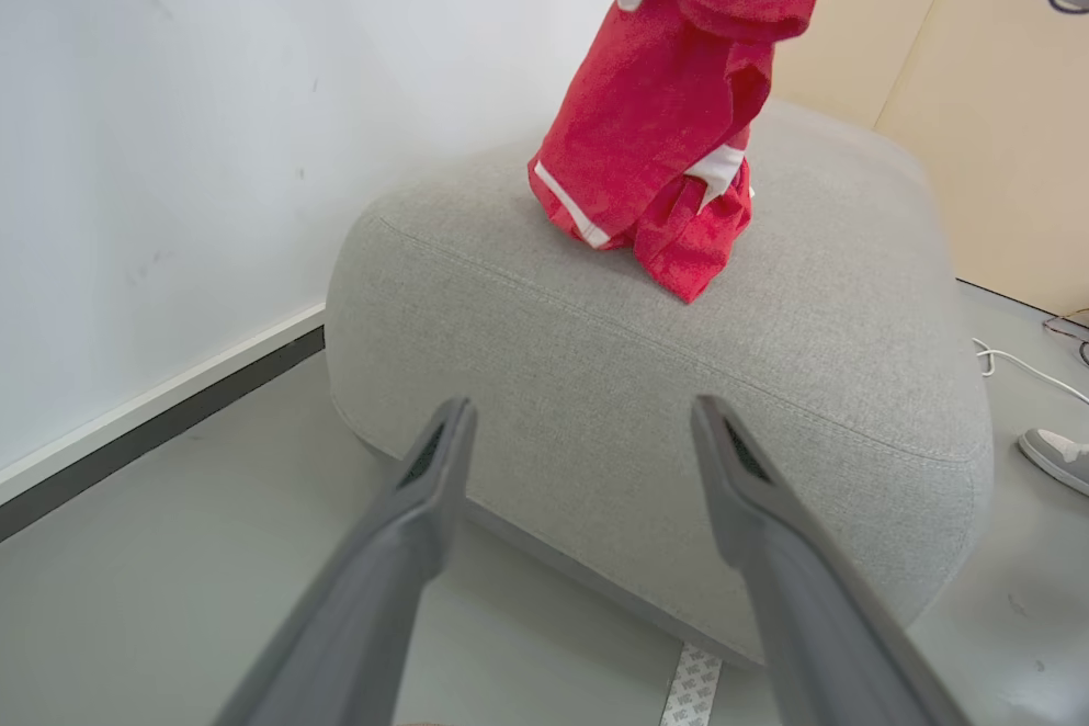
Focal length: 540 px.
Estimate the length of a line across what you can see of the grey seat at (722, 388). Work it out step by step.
Actual size ≈ 52.8 cm
Edge pixels: (366, 444), (971, 350)
Size in pixels = √((971 - 366)² + (444 - 350)²) = 612 px
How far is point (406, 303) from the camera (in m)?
0.413
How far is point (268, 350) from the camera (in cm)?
66.4
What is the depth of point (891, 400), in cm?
34.7
